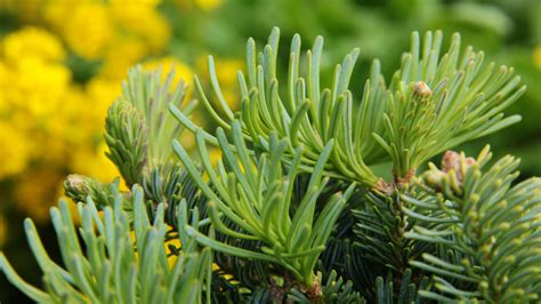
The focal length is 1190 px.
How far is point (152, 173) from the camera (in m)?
0.32
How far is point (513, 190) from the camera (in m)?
0.28
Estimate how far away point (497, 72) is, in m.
0.31
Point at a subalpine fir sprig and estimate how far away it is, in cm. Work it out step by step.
Pixel: (370, 117)
Edges: (171, 110), (524, 89)
Size in the image = √((524 − 171)² + (110 − 89)²) = 354 px
True size ≈ 9.0 cm
Distance from the camera = focal length × true size / size in the image = 1190 × 9.0 / 354 = 30.3 cm
